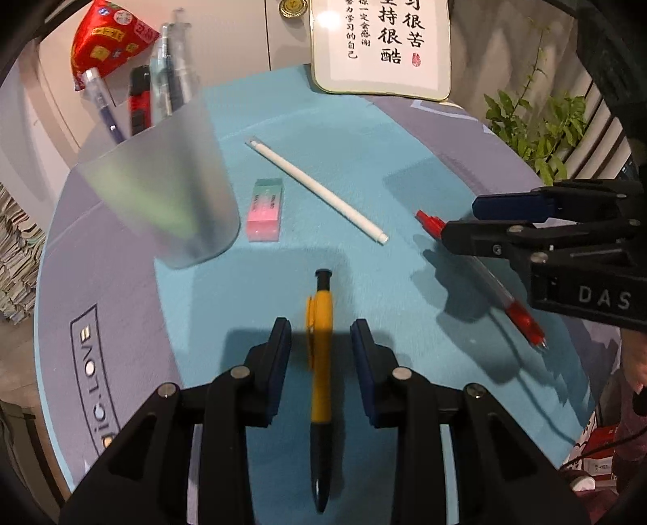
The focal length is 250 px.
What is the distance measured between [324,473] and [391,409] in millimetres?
69

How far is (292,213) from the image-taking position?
16.5cm

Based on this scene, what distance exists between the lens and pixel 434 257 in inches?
5.96

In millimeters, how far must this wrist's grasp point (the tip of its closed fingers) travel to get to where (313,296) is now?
19

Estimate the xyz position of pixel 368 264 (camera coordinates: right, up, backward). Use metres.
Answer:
(0.026, 0.000, -0.148)

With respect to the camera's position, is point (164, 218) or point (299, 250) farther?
point (299, 250)

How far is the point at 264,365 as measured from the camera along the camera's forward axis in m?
0.08

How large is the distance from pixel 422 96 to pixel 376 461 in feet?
1.25

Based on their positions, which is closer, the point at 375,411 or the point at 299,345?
the point at 375,411

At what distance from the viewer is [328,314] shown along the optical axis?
0.13 meters

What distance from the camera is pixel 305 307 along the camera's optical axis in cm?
13.4

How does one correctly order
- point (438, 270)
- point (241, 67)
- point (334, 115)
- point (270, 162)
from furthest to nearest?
point (241, 67)
point (334, 115)
point (270, 162)
point (438, 270)

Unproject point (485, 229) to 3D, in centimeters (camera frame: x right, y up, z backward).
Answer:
(7.7, 1.6, -10.1)

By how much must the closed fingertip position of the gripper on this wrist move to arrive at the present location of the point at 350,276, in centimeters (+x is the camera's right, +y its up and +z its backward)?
(1.5, 2.8, -1.3)

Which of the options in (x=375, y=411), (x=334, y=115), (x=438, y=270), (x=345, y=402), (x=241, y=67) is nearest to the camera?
(x=375, y=411)

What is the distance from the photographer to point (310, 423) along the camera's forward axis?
104 mm

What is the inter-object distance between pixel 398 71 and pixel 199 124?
0.934 feet

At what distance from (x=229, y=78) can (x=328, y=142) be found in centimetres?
45.8

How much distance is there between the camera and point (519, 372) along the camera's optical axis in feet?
0.37

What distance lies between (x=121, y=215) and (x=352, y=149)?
0.18 meters

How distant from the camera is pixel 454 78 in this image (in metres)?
0.60

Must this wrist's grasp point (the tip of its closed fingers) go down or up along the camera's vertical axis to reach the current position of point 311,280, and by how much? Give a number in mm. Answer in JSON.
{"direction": "up", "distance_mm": 25}

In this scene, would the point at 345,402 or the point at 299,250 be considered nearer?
the point at 345,402

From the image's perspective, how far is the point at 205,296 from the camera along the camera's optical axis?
0.441 ft

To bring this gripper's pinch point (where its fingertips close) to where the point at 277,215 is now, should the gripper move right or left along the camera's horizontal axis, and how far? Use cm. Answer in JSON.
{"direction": "left", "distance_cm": 2.9}

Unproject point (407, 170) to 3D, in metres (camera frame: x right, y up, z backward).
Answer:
(0.069, 0.078, -0.190)

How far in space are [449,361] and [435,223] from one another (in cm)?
9.0
